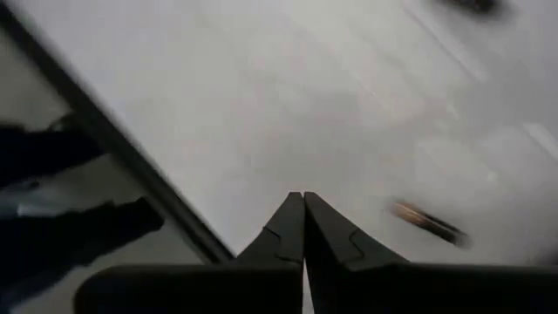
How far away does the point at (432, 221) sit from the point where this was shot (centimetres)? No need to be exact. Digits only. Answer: 17
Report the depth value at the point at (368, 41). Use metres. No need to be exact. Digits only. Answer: 0.17
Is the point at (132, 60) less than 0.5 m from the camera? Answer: Yes.
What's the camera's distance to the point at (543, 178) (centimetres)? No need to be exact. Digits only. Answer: 16
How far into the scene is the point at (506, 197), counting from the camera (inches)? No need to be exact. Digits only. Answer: 6
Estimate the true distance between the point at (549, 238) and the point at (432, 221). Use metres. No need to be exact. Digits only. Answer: 0.06
